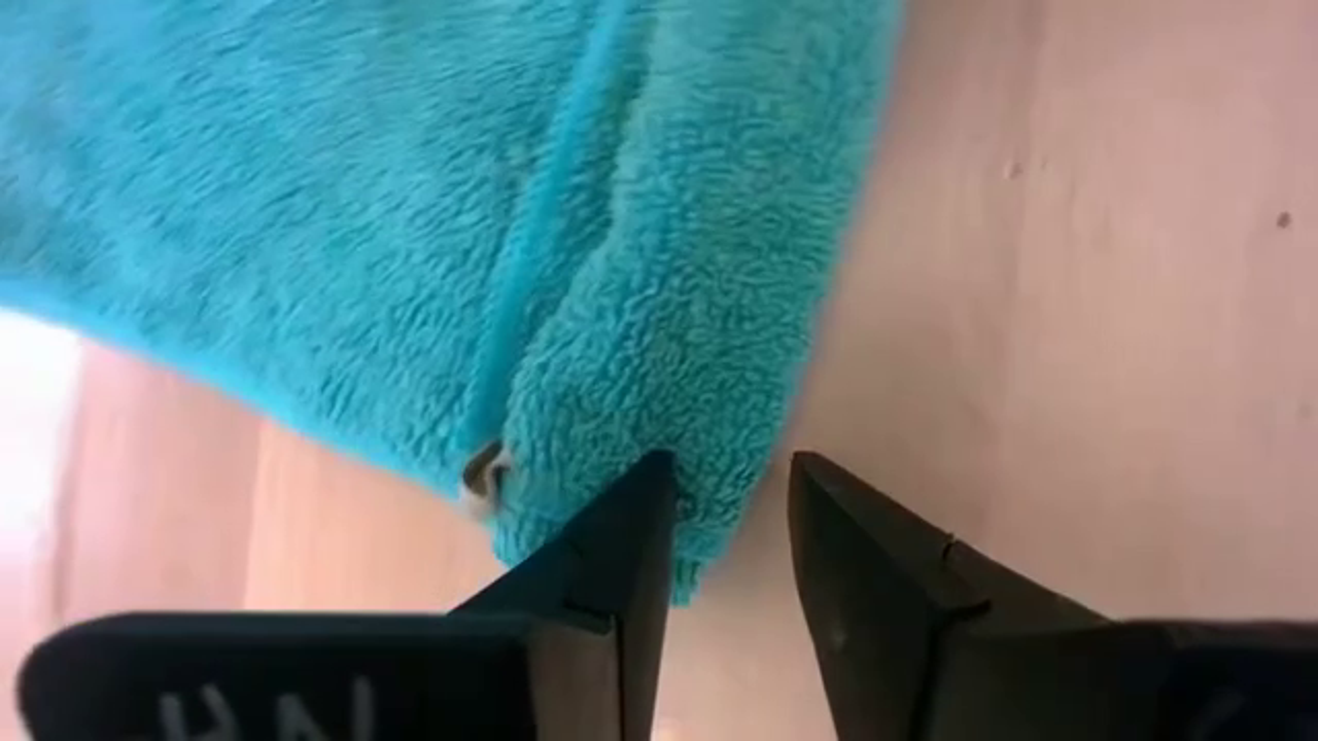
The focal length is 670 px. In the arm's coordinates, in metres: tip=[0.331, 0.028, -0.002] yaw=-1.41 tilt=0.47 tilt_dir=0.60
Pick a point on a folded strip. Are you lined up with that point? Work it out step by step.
Folded strip: at (690, 484)
Where the gripper would land: (726, 493)
Offset right in the picture ≈ -0.006 m
Offset up in the picture ≈ 0.001 m
Picture right, in the arm's axes = (cos(yaw), sin(yaw)) = (cos(-1.41), sin(-1.41)) = (0.160, -0.987)
Picture up, in the arm's axes = (-sin(yaw), cos(yaw)) = (0.987, 0.160)
Move = offset right × picture right + offset up × picture up = -0.006 × (0.160, -0.987) + 0.001 × (0.987, 0.160) = (0.000, 0.006) m
Goal = tip + move = (0.331, 0.028) + (0.000, 0.006) = (0.331, 0.034) m
Length of the move = √(0.000² + 0.006²) = 0.006 m
Lined up (within 0.02 m)? 0.006 < 0.02, so yes
